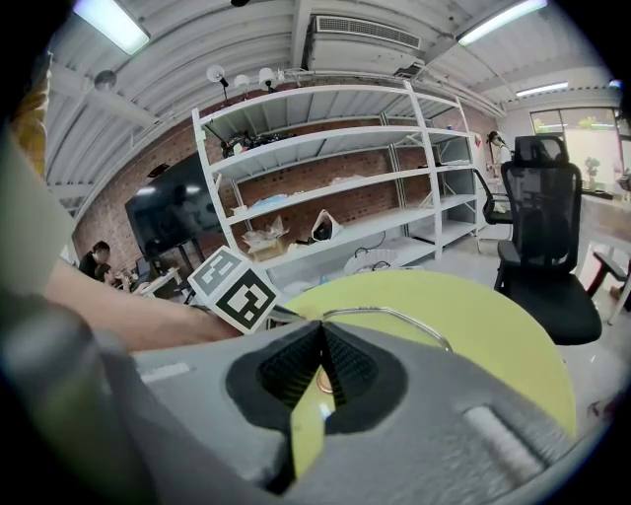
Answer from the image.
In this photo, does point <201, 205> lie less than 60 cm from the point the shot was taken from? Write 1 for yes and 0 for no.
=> 0
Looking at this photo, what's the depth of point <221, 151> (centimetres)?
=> 137.3 cm.
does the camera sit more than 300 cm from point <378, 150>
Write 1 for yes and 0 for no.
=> 0
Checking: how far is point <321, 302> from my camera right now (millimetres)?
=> 369 mm.
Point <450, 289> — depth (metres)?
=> 0.259 m.
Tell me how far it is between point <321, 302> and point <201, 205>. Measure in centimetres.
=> 137.8 cm.
